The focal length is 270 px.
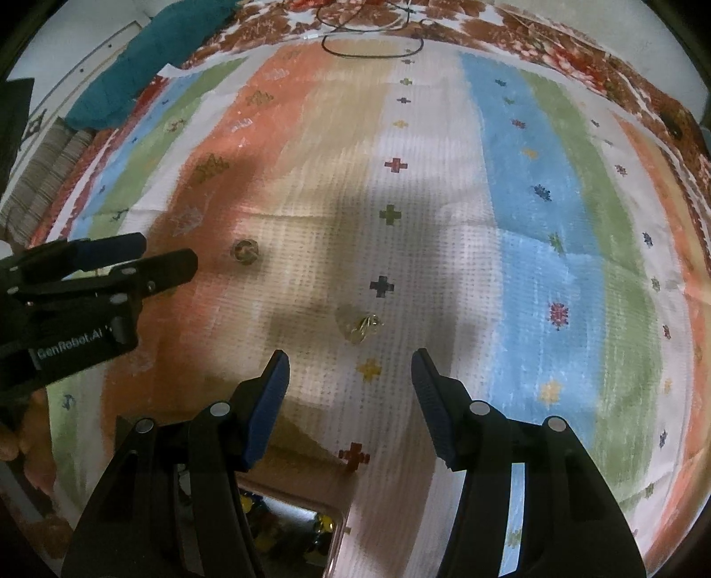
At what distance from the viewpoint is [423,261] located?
0.18 m

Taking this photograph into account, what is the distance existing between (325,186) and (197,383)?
0.609 ft

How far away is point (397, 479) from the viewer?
5.47 inches

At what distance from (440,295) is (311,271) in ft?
0.30

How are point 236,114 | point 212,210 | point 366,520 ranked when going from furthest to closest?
point 236,114, point 212,210, point 366,520

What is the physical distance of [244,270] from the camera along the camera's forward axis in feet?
0.65

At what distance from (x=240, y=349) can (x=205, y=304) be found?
48mm

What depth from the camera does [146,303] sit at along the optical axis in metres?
0.19

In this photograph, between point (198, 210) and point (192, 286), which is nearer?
point (192, 286)

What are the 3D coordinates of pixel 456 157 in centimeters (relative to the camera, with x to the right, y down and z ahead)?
(9.3, -12.2, 21.6)

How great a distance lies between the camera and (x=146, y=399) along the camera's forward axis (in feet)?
0.52

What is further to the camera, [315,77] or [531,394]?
[315,77]

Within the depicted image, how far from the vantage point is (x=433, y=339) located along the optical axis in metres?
0.17

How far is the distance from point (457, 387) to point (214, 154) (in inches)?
12.16

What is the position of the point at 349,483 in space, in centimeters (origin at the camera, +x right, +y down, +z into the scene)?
(-0.3, 11.7, 13.7)

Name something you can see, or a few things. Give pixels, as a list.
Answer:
- pink-rimmed box [337, 534]

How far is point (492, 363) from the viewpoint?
0.16 meters

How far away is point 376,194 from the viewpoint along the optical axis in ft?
0.68
